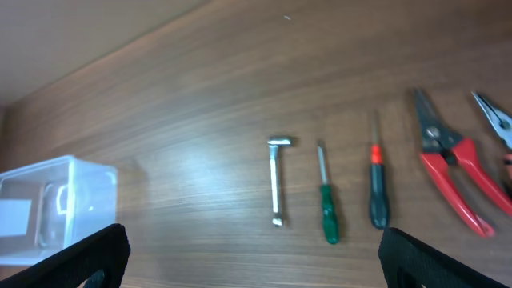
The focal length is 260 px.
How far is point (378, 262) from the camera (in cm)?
30.4
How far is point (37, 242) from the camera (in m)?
0.615
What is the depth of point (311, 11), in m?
0.409
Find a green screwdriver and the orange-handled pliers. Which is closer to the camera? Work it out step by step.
Green screwdriver: at (326, 188), depth ~ 33.6 cm
Orange-handled pliers: at (449, 149), depth ~ 28.5 cm
Depths: 28.5 < 33.6
Closer: orange-handled pliers
